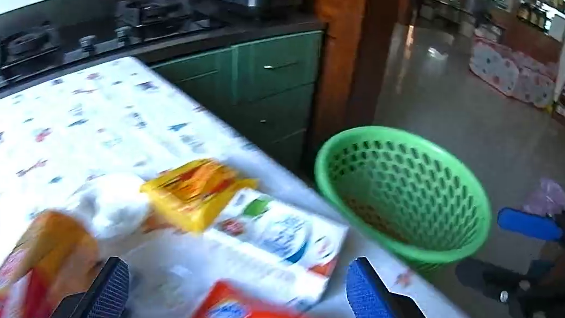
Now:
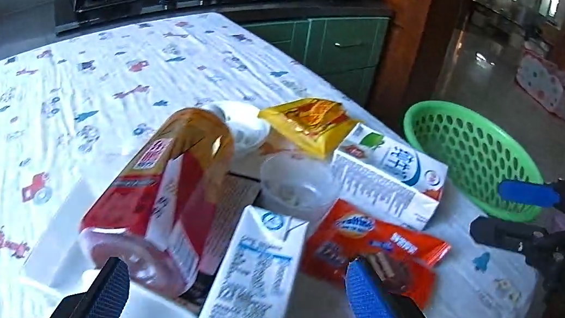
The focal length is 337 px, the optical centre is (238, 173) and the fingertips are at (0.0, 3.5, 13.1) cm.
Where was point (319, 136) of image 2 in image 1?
[194, 212]
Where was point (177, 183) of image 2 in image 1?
[21, 304]
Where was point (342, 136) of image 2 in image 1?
[220, 208]
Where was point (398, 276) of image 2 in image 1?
out of view
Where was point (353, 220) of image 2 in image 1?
[225, 308]
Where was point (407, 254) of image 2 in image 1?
out of view
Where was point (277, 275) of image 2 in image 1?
out of view
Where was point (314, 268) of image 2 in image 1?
out of view
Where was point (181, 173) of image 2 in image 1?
[26, 293]
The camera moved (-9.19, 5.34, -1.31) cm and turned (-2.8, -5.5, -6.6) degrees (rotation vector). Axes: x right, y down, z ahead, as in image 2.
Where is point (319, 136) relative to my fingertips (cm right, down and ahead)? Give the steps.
Match in image 1: (194, 212)
Lens distortion: small
Corrected for the turn = (194, 212) rotated by (2.8, 5.5, 6.6) degrees = (223, 192)
Shift in x = 223 − 319 = -96 px
Pixels from centre = 223 − 238 = -15 px
Depth = (focal length × move right − pixels from centre × move ahead) ÷ shift = (337 × (-9.19) − (-15) × (-1.31)) ÷ (-96) = (-3097.03 − 19.65) ÷ (-96) = -3116.68 ÷ (-96) = 32.5 cm
Right of the camera ≈ 8.0 cm
Down from the camera ≈ -3.7 cm
From the fingertips = (right, down, depth) − fingertips = (8.0, -3.7, 32.5) − (0.0, 3.5, 13.1) = (8.0, -7.2, 19.4) cm
Between the fingers? no
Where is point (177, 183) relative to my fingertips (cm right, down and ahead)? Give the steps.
Match in image 1: (21, 304)
Lens distortion: too large to triangulate
Estimated depth ≈ 19.6 cm
Right of the camera = (x − centre x) × depth ÷ focal length = (177 − 238) × 19.6 ÷ 337 = -3.5 cm
Down from the camera = (y − centre y) × depth ÷ focal length = (183 − 173) × 19.6 ÷ 337 = 0.6 cm
From the fingertips = (right, down, depth) − fingertips = (-3.5, 0.6, 19.6) − (0.0, 3.5, 13.1) = (-3.5, -2.9, 6.5) cm
Between the fingers? no
